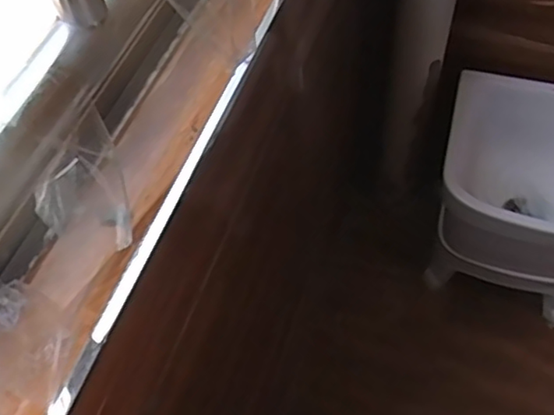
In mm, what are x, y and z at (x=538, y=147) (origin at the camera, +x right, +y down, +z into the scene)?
(605, -139, 1371)

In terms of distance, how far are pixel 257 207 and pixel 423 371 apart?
55.7cm

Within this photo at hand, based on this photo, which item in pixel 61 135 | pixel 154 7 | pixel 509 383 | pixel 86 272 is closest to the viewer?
pixel 61 135

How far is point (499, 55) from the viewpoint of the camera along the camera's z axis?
1.311m

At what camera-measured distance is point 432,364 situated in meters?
1.476

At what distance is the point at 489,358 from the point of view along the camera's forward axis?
1.482 m

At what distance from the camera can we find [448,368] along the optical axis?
57.95 inches

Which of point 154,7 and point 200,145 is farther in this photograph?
point 200,145

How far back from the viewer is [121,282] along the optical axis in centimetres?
49.5

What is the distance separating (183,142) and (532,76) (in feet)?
3.499

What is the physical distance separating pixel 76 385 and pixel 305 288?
1.071m

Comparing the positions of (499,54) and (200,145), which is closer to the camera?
(200,145)

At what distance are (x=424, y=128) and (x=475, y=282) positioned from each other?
0.407 meters

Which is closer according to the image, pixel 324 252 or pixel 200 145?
pixel 200 145

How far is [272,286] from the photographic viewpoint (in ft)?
4.909

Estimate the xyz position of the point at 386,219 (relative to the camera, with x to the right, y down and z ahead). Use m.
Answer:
(0.280, 0.029, 1.545)

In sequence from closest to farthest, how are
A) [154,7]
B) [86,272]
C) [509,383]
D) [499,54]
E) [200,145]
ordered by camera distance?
1. [154,7]
2. [86,272]
3. [200,145]
4. [499,54]
5. [509,383]

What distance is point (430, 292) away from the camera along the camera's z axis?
1538 millimetres

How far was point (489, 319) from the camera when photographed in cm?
152.1

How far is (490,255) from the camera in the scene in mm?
1280

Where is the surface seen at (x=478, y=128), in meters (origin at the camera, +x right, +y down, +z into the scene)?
(0.476, -0.185, 1.398)

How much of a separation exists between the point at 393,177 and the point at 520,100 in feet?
1.163

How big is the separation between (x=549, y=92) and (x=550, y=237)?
375mm
